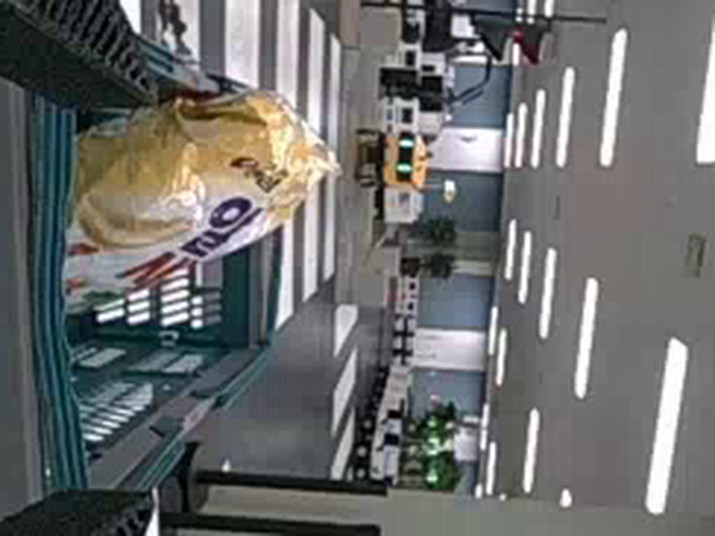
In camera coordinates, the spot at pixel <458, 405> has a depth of 9.81 m.
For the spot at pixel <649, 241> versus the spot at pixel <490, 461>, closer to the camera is the spot at pixel <649, 241>.
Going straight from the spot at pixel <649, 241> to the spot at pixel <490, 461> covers 5.28 m.
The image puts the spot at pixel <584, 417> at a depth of 6.18 m.
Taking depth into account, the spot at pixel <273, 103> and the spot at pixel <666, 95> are 5.09 m apart.
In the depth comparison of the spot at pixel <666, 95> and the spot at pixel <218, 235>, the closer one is the spot at pixel <218, 235>.
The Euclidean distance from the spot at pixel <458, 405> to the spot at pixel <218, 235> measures 9.81 m.
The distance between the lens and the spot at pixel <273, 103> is 0.32 m.
